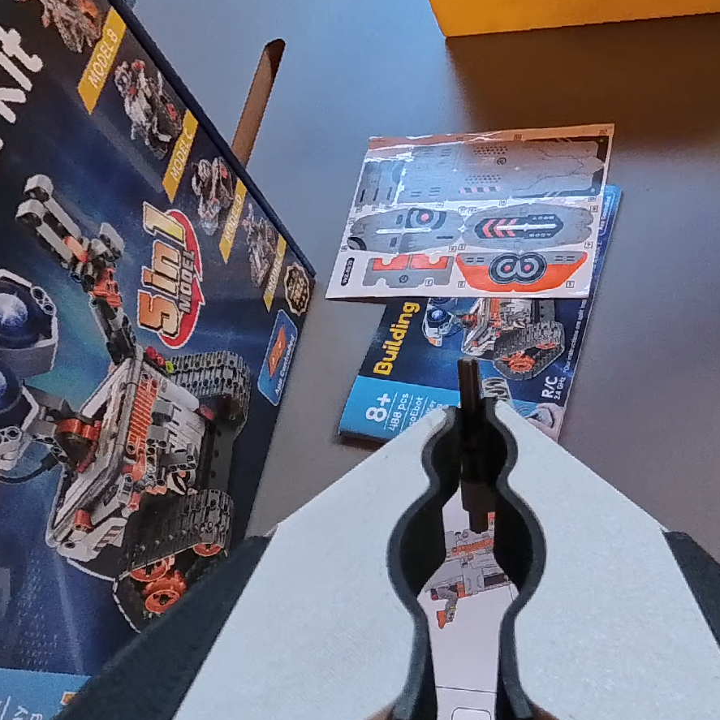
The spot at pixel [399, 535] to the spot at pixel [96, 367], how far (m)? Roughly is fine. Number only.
0.22
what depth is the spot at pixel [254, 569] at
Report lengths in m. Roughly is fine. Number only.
0.09
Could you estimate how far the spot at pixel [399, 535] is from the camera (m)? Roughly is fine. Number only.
0.09
